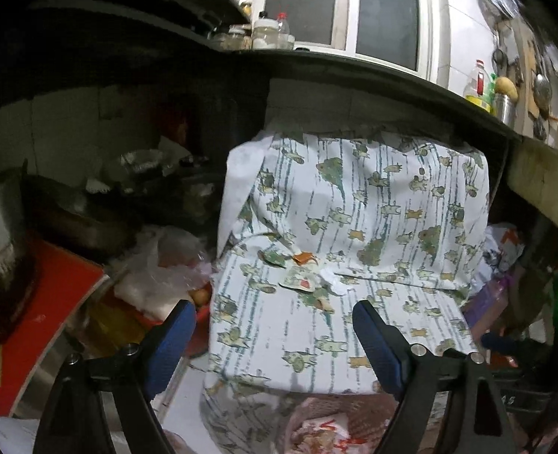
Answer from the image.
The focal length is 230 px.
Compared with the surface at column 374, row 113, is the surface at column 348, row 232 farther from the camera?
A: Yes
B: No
B
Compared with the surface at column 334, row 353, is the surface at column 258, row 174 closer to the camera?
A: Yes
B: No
B
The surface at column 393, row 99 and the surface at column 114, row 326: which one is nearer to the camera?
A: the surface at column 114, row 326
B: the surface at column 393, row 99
A
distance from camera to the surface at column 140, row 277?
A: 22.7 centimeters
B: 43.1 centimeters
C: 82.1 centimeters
B
